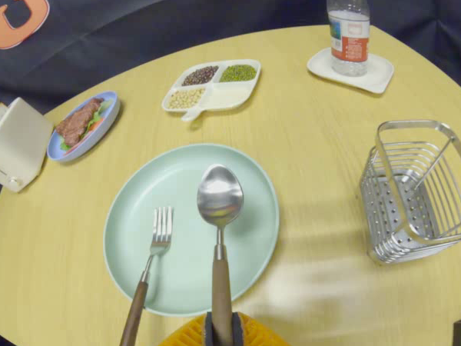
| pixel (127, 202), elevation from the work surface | 1.7 centimeters |
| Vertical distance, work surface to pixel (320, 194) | 0.0 centimeters |
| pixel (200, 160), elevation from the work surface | 1.5 centimeters |
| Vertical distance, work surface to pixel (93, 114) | 2.7 centimeters |
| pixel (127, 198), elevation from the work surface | 1.9 centimeters |
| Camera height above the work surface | 23.7 centimeters |
